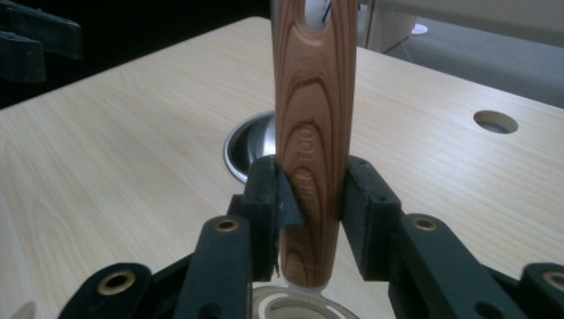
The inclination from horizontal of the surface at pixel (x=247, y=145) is 3°.
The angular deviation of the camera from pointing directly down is 45°.
